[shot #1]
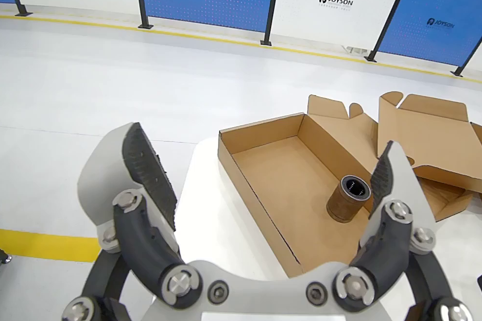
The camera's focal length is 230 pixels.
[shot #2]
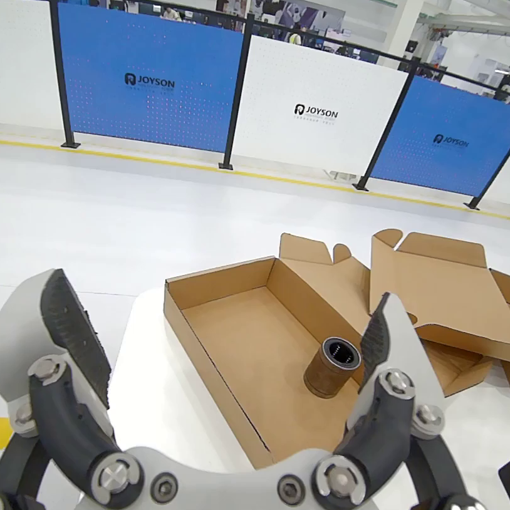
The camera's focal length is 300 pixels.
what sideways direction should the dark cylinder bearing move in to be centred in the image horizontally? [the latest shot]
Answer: left
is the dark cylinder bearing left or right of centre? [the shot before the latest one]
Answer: right
